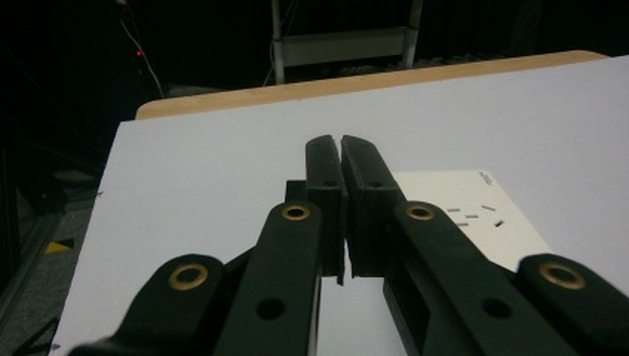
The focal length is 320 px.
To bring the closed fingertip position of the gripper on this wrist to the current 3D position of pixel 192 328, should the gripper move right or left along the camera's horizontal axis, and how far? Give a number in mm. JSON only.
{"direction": "left", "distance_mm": 29}

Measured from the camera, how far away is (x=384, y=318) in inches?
6.97

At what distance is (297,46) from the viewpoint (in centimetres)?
182.5

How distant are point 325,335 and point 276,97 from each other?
0.334 metres

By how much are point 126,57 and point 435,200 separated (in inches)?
56.50

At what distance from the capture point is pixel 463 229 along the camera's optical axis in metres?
0.196

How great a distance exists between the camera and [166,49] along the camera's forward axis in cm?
175.6

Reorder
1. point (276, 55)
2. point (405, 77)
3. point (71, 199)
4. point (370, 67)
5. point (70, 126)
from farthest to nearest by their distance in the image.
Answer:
1. point (370, 67)
2. point (276, 55)
3. point (71, 199)
4. point (70, 126)
5. point (405, 77)

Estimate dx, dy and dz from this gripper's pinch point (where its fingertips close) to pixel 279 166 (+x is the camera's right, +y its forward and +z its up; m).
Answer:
(-0.042, 0.181, 0.012)

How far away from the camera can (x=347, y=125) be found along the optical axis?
0.354 m

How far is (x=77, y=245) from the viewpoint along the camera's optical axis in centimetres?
113.1

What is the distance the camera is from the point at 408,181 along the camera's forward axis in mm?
234

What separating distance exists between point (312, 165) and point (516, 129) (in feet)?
1.110

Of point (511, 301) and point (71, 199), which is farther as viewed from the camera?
point (71, 199)

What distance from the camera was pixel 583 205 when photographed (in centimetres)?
25.0

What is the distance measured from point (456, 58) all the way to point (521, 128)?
2091mm

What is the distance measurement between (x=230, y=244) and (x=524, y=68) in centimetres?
57.3

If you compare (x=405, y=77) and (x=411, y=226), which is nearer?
(x=411, y=226)

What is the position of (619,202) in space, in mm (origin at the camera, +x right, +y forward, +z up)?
(241, 253, -19)

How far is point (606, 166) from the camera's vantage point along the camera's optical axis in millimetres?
293

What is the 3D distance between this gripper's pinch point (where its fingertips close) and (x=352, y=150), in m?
0.013

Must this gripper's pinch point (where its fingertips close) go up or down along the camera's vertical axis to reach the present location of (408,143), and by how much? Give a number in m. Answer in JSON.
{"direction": "up", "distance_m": 0.038}

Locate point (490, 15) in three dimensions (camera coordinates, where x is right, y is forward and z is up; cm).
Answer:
(111.4, 202.7, 103.3)

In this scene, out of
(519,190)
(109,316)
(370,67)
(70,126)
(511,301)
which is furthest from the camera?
(370,67)

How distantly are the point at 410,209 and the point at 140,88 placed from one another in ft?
5.089

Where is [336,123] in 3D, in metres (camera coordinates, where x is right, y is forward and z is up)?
(0.024, 0.358, 0.060)

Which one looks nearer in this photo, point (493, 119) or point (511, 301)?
point (511, 301)
